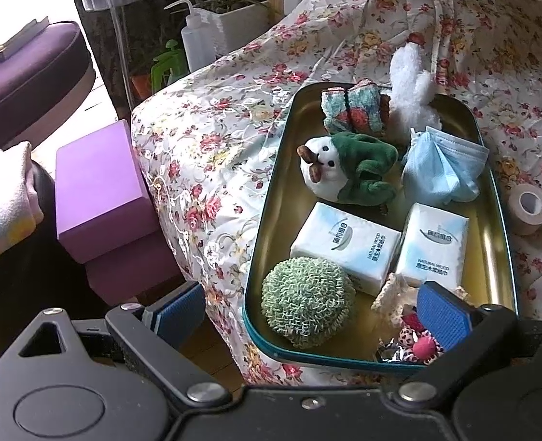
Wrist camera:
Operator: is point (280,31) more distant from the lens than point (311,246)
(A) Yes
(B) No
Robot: A
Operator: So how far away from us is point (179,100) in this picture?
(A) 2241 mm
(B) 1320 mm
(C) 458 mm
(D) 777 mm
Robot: C
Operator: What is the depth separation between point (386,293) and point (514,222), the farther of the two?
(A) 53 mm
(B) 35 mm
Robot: A
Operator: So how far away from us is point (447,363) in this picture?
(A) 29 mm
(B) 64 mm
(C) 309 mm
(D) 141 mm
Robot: B
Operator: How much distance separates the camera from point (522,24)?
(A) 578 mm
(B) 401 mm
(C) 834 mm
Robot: B
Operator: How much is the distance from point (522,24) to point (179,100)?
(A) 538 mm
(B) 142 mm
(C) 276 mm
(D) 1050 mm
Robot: A
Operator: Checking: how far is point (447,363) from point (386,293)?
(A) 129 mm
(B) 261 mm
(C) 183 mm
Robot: C
